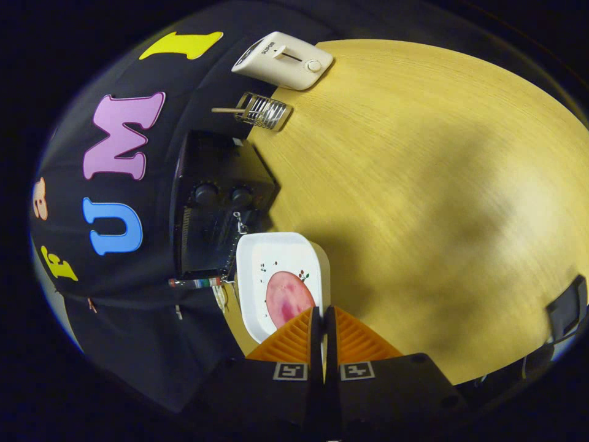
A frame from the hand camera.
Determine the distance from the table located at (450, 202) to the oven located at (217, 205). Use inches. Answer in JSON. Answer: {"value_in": 13.5}
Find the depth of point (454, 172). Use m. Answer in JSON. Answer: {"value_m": 0.151}
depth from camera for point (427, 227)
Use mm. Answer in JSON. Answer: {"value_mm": 175}
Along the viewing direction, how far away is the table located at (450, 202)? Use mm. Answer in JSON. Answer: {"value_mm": 156}
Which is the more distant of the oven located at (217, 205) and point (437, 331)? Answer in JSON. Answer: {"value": "oven located at (217, 205)"}
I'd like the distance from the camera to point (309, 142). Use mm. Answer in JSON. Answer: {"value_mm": 315}
